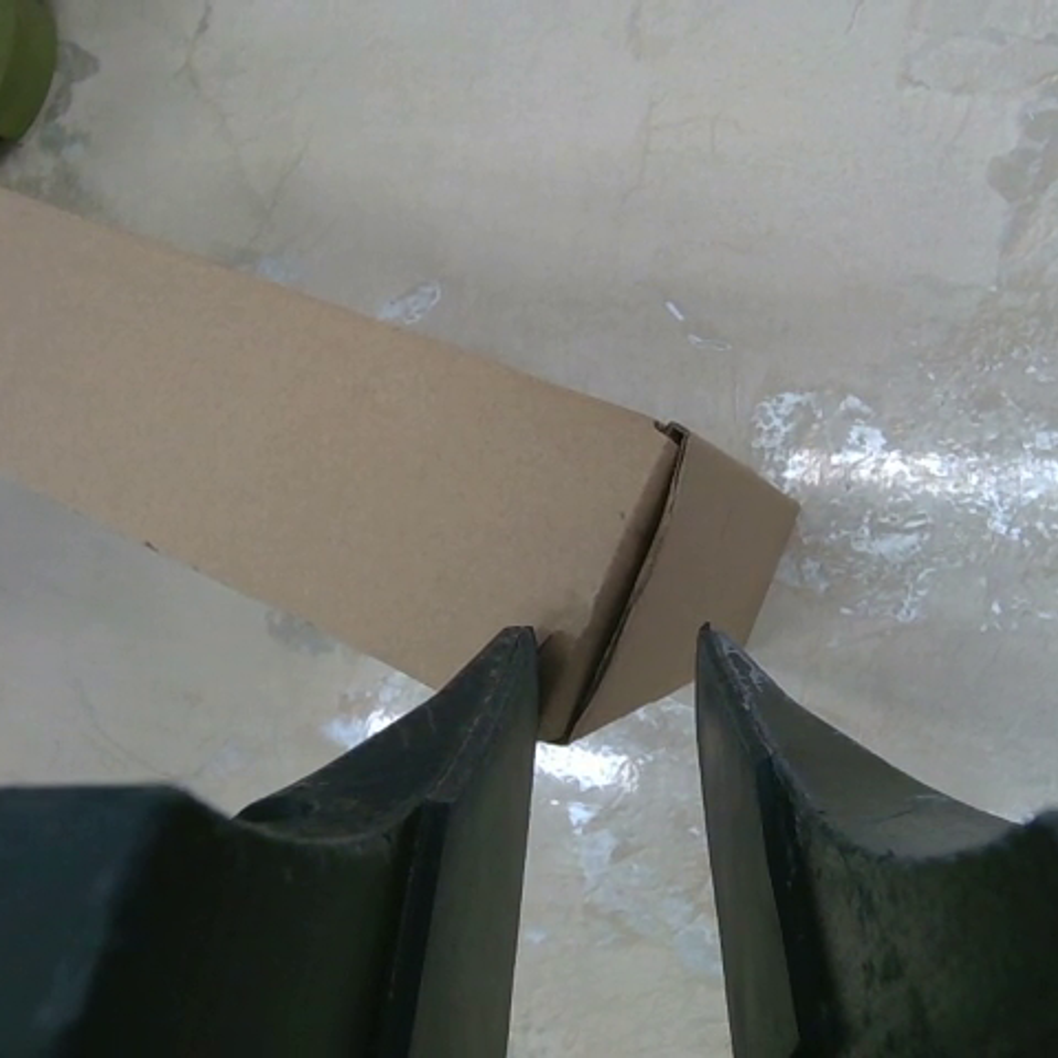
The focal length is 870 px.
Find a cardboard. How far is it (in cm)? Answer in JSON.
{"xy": [411, 494], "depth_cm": 16.0}
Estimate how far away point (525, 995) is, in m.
0.348
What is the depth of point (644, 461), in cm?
14.9
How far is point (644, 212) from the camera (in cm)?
34.1
